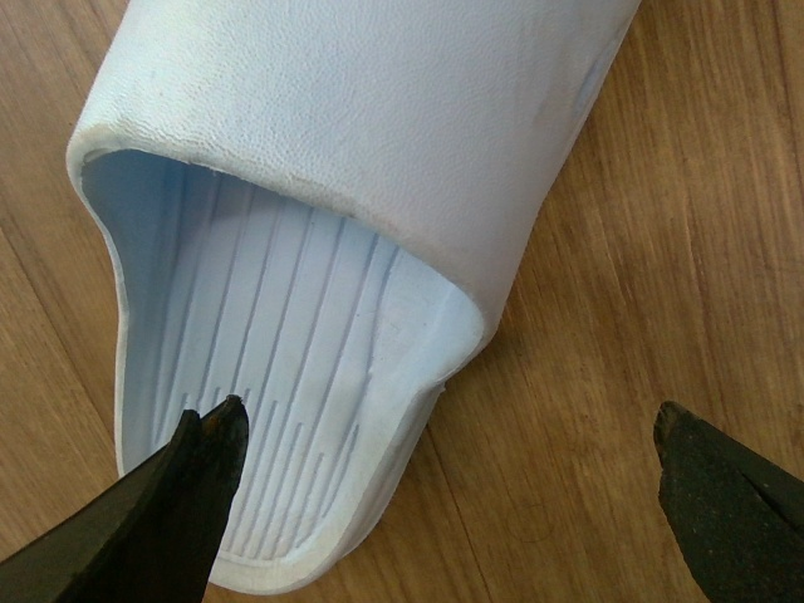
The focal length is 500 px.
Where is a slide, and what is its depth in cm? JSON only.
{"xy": [377, 114], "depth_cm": 7.1}
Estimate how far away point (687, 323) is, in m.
0.128
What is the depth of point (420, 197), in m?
0.074
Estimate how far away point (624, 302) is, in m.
0.129
